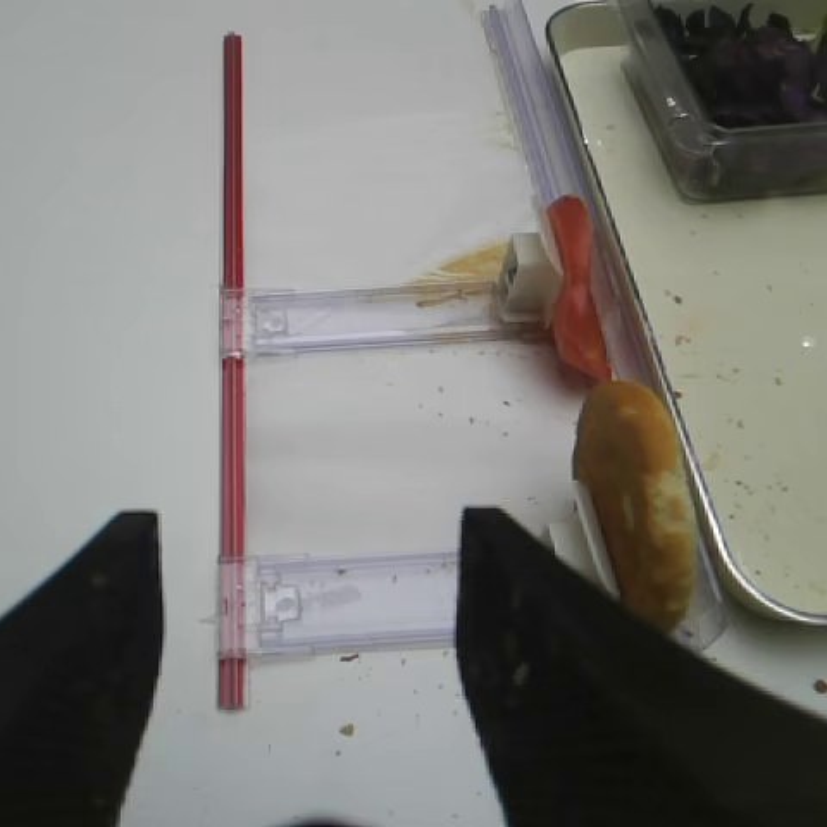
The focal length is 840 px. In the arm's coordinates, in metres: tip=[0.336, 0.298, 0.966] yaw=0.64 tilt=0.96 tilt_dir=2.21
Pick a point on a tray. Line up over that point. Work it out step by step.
Tray: at (738, 293)
Spot straight below the gripper: (305, 789)
Error right in the picture ≈ 0.206 m
Error up in the picture ≈ 0.210 m
Picture right, in the arm's axes = (cos(yaw), sin(yaw)) = (cos(0.64), sin(0.64)) = (0.802, 0.597)
Picture up, in the arm's axes = (-sin(yaw), cos(yaw)) = (-0.597, 0.802)
Move = error right * picture right + error up * picture up = 0.206 * (0.802, 0.597) + 0.210 * (-0.597, 0.802) = (0.040, 0.291) m
Goal = tip + move = (0.336, 0.298) + (0.040, 0.291) = (0.376, 0.589) m
Length of the move = sqrt(0.040^2 + 0.291^2) = 0.294 m
Already lined up (within 0.02 m)? 0.294 >= 0.02, so no
